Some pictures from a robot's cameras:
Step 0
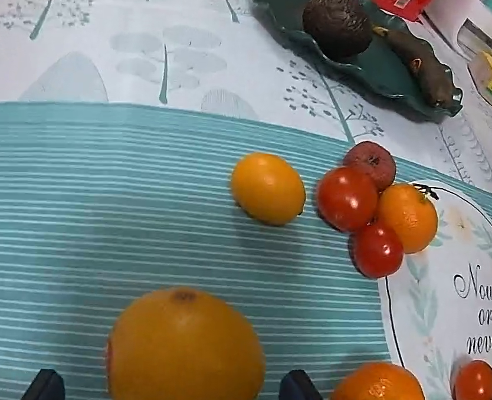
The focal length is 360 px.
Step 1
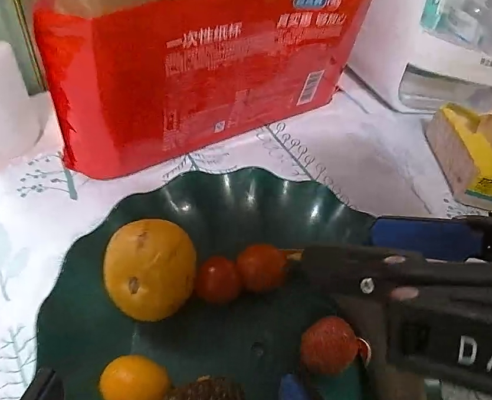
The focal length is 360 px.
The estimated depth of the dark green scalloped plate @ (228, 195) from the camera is 0.25 m.
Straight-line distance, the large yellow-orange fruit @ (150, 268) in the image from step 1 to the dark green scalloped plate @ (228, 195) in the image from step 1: 0.09 m.
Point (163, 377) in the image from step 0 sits 0.09 m from the camera.
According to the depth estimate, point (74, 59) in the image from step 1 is 0.18 m from the camera.
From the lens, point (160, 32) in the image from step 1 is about 0.19 m away.
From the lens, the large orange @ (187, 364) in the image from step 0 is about 0.09 m away.
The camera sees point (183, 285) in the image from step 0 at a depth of 0.15 m.
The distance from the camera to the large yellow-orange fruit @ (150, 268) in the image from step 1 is 0.17 m.
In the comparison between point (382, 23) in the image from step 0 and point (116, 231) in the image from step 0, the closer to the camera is point (116, 231) in the image from step 0.
